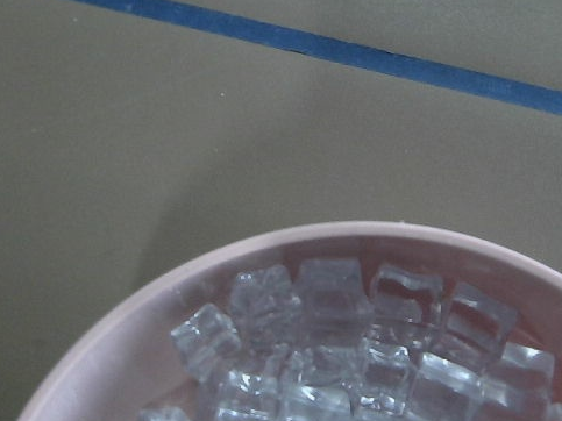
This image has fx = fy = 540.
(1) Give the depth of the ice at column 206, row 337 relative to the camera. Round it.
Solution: That's 7in.
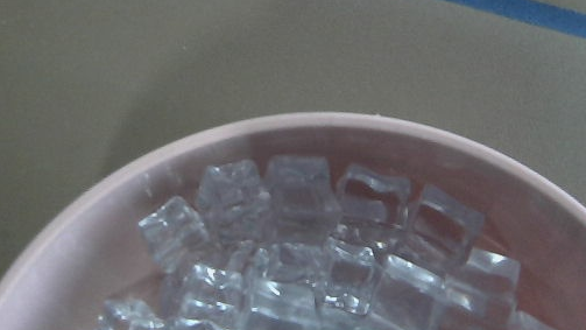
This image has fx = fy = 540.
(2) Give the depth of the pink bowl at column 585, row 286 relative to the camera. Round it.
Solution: That's 6in.
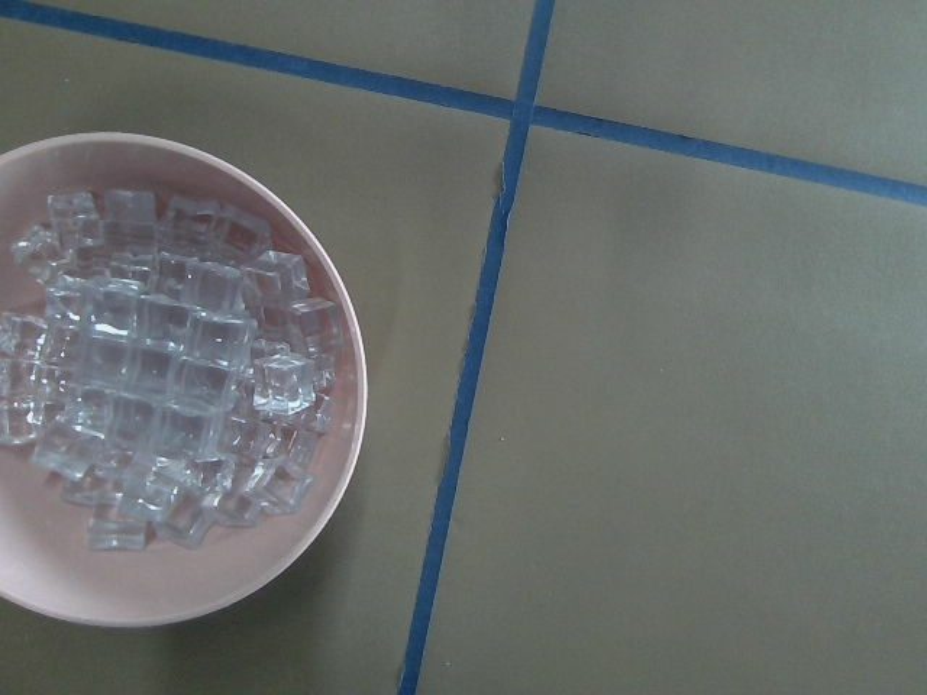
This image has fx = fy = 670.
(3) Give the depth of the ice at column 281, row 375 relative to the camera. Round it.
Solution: That's 13in.
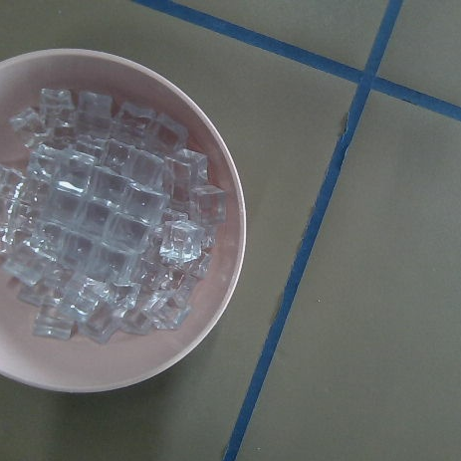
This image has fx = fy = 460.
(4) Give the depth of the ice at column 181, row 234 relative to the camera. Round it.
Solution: That's 13in.
